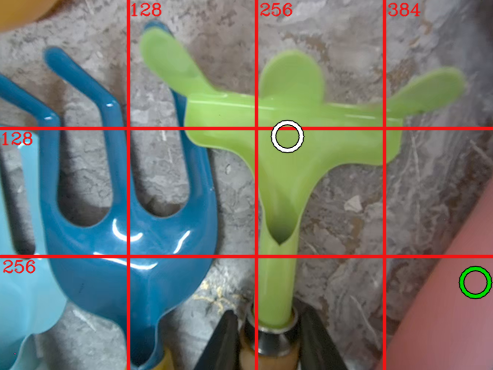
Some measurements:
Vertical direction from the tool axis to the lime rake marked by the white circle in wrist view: up
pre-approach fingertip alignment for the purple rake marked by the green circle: right 58 mm / up 33 mm
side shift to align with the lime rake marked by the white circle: right 5 mm
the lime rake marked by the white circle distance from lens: 85 mm
